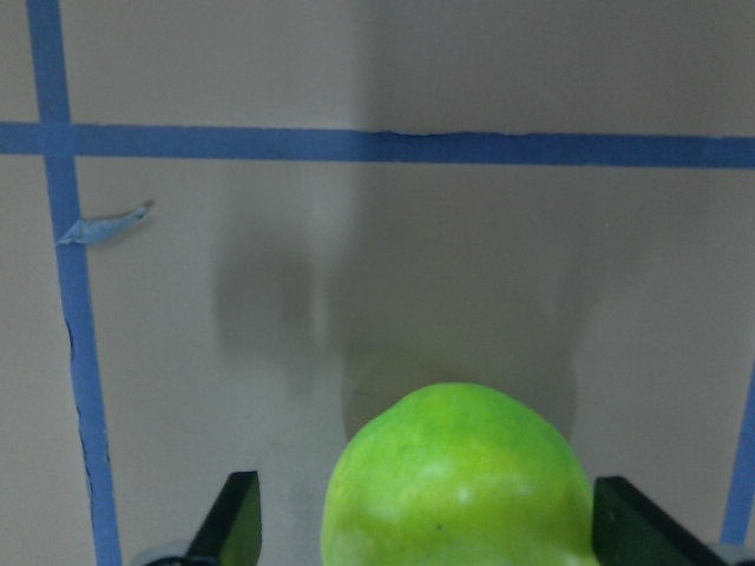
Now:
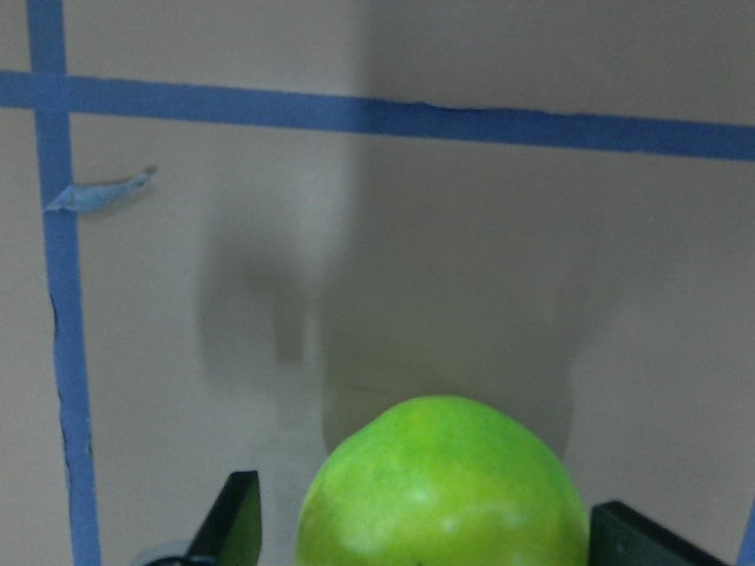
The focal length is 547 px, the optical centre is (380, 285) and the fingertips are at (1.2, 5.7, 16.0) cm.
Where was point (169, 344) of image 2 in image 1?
[179, 358]
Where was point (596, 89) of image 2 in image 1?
[546, 109]
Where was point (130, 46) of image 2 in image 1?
[127, 94]
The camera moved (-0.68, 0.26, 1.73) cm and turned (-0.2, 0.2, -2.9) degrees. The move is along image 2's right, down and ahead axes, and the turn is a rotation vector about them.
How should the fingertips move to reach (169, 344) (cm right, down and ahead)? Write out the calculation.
In image 1: (179, 358)
Lens distortion: small
Without the rotation = (179, 358) rotated by (0.2, -0.2, 2.9) degrees = (174, 346)
Parallax in x = 174 − 169 = 5 px, too small to triangulate
Estimated depth ≈ 17.2 cm
Right of the camera = (x − centre x) × depth ÷ focal length = (169 − 380) × 17.2 ÷ 547 = -6.6 cm
Down from the camera = (y − centre y) × depth ÷ focal length = (344 − 285) × 17.2 ÷ 547 = 1.9 cm
From the fingertips = (right, down, depth) − fingertips = (-6.6, 1.9, 17.2) − (1.2, 5.7, 16.0) = (-7.8, -3.8, 1.2) cm
Is that point where the fingertips would close? no
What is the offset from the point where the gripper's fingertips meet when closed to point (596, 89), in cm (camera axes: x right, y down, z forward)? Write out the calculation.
In image 1: (546, 109)
Lens distortion: small
Without the rotation = (546, 109) rotated by (0.2, -0.2, 2.9) degrees = (553, 116)
Parallax in x = 553 − 596 = -43 px
Pixels from centre = 553 − 380 = 173 px
Depth = (focal length × move right − pixels from centre × move ahead) ÷ parallax = (547 × (-0.68) − 173 × 1.73) ÷ (-43) = (-371.96 − 299.29) ÷ (-43) = -671.25 ÷ (-43) = 15.6 cm
Right of the camera = (x − centre x) × depth ÷ focal length = (596 − 380) × 15.6 ÷ 547 = 6.2 cm
Down from the camera = (y − centre y) × depth ÷ focal length = (89 − 285) × 15.6 ÷ 547 = -5.6 cm
From the fingertips = (right, down, depth) − fingertips = (6.2, -5.6, 15.6) − (1.2, 5.7, 16.0) = (5.0, -11.3, -0.4) cm
Is that point where the fingertips would close? no
